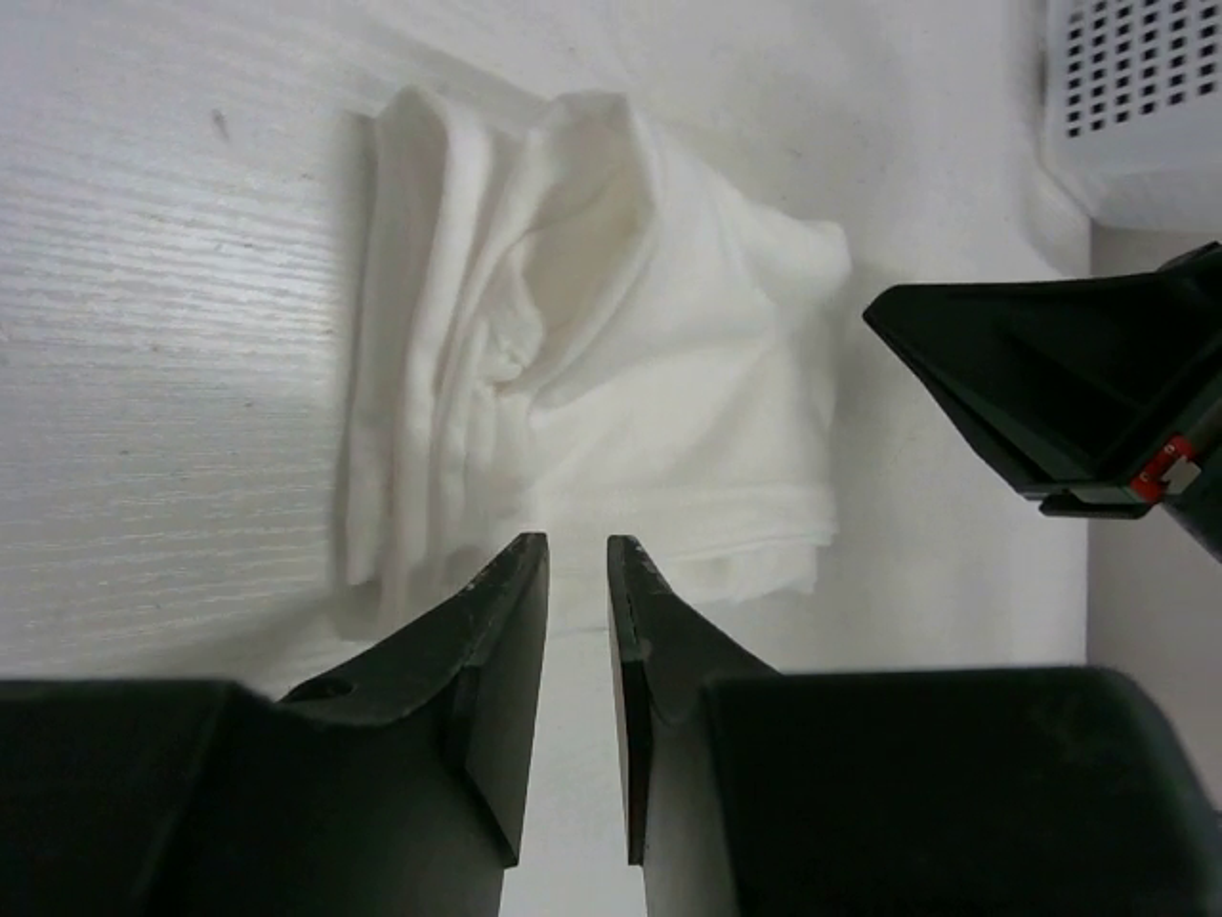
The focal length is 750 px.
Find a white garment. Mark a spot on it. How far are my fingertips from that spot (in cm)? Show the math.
Where the fingertips would meet: pixel (572, 552), depth ≈ 14.9 cm
White garment: pixel (587, 316), depth ≈ 15.9 cm
Ahead = object depth − fingertip depth = 15.9 − 14.9 = 1.0 cm
Right of the fingertips ≈ 0.3 cm
Down from the fingertips ≈ -4.9 cm
Total distance = √(ahead² + right² + down²) = √(1.0² + 0.3² + (-4.9)²) = 5.0 cm
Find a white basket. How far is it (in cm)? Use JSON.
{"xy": [1135, 65], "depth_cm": 44.4}
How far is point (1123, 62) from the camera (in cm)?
45.2
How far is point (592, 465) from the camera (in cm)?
18.7
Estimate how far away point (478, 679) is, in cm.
7.8
